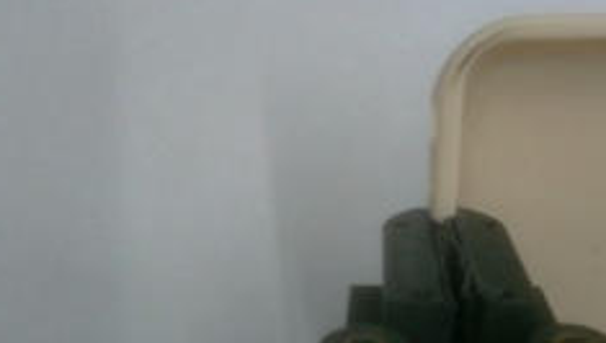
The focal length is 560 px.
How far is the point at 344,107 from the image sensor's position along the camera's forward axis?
176 millimetres

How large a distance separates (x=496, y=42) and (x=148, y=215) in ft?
0.33

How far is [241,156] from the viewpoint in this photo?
6.55 inches

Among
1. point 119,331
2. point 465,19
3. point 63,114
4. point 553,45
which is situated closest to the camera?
point 553,45

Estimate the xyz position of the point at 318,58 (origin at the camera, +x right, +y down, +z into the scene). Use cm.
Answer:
(0.6, -3.6, 18.2)

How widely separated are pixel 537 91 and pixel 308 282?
0.257ft

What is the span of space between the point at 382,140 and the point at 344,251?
0.124ft

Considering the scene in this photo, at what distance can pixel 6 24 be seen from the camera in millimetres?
173

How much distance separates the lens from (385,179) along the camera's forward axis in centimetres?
16.9

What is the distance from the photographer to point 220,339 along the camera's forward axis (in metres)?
0.15

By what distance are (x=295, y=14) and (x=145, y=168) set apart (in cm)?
6.9

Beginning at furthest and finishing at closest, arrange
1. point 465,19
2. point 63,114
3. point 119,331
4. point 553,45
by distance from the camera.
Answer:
1. point 465,19
2. point 63,114
3. point 119,331
4. point 553,45

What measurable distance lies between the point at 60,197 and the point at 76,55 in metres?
0.04

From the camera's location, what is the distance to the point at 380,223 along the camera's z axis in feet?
0.54

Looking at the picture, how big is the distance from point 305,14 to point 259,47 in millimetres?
20

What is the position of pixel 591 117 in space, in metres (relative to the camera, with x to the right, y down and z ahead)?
(0.063, -0.012, 0.117)

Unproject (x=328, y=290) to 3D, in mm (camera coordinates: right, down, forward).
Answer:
(7, 33, 154)

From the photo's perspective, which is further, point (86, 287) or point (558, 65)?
point (86, 287)

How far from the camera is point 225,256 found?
0.15m

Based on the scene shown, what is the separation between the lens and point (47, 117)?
165 millimetres

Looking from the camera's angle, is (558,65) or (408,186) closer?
(558,65)

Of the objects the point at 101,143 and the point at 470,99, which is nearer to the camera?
the point at 470,99

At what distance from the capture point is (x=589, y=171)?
0.389 ft
